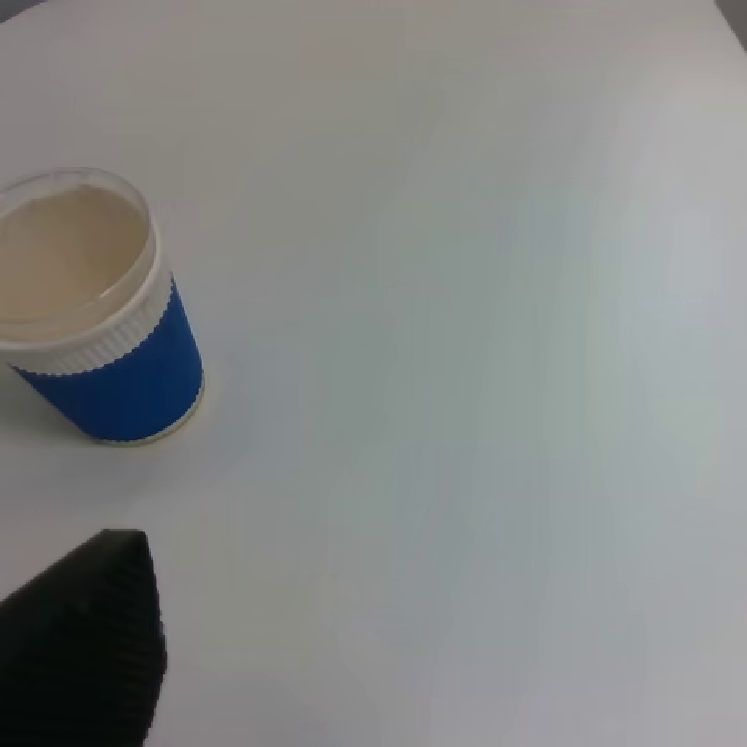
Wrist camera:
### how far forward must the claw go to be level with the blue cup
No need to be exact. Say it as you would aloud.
twenty-two centimetres

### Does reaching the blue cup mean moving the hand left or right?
left

